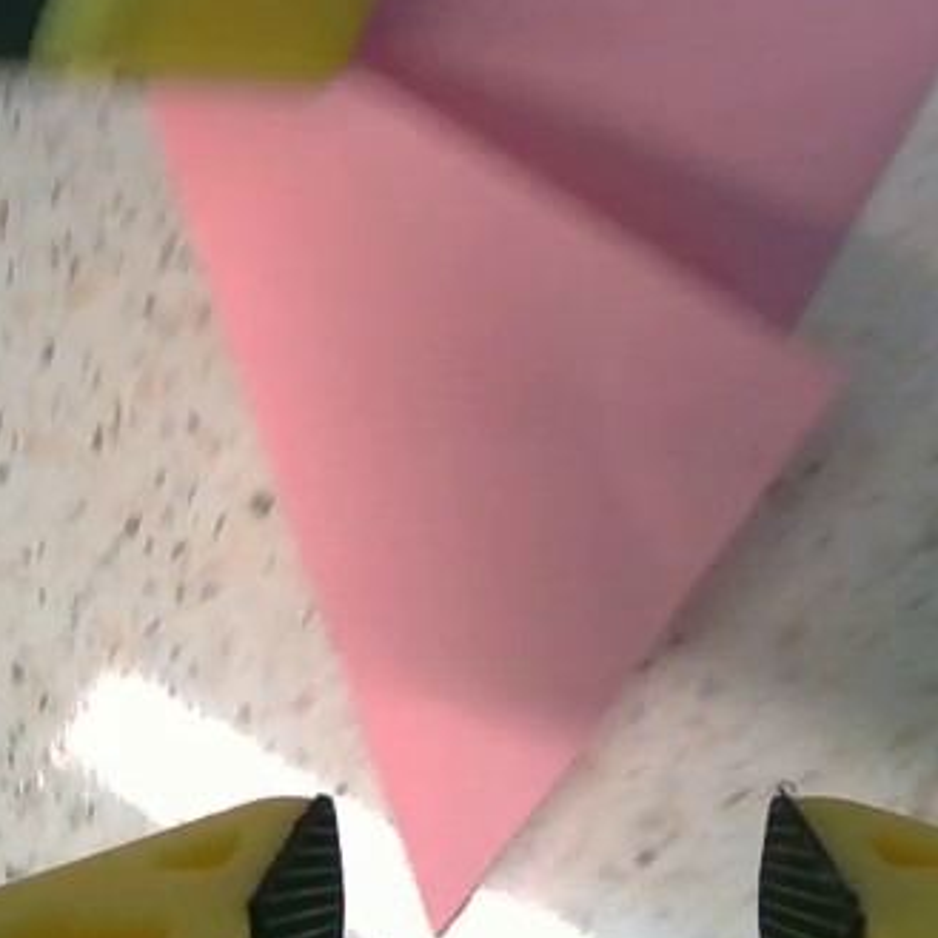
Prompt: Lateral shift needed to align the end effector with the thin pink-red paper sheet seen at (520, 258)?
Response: Probably 0.4 cm to the left.

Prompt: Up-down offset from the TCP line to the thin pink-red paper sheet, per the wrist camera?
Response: About 2.4 cm up.

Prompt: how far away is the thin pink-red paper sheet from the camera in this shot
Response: Somewhere near 16.2 cm.

